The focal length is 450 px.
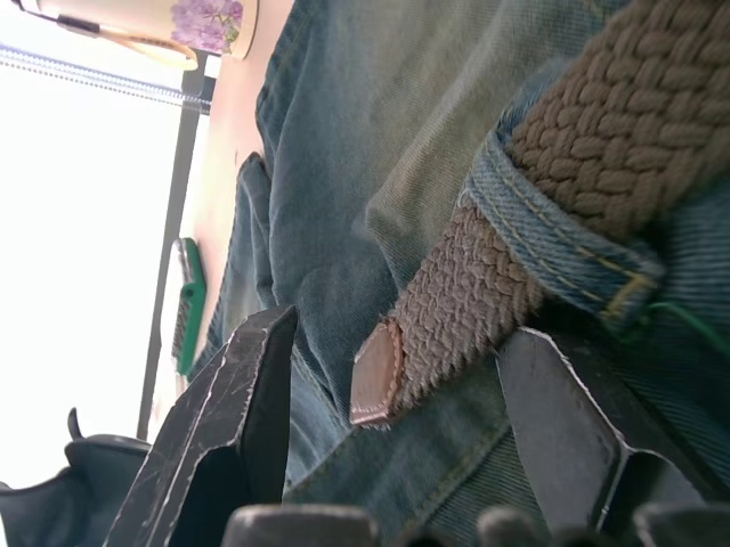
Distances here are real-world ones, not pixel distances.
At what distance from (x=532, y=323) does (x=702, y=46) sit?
0.163 ft

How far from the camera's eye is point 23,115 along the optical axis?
653 mm

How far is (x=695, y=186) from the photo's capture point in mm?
67

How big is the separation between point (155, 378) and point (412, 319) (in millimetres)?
985

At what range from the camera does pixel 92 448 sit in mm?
817

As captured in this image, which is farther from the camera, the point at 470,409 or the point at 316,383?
the point at 316,383

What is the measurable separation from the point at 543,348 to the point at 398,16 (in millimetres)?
162

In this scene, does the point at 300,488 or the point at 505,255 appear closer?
the point at 505,255

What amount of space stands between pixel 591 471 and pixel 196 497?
0.177 feet

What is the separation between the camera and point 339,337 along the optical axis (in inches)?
6.99

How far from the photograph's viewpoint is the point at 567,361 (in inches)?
2.73

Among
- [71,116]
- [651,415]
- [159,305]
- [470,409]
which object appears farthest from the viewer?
[159,305]

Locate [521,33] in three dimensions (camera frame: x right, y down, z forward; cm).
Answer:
(4.0, -6.3, 11.6)

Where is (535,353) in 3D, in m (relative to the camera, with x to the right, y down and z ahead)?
(0.029, 0.014, 0.078)

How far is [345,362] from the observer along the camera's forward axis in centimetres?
17.2

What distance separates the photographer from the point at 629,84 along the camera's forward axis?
0.07 metres

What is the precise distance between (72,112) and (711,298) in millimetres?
818

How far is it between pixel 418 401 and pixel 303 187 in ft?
0.53

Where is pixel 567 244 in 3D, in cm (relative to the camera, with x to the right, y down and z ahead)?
(3.2, -0.4, 7.2)

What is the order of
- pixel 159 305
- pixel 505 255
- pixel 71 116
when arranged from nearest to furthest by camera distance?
pixel 505 255
pixel 71 116
pixel 159 305

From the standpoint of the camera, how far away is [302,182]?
0.24 metres

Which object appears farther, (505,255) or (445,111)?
(445,111)

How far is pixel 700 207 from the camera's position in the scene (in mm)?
69
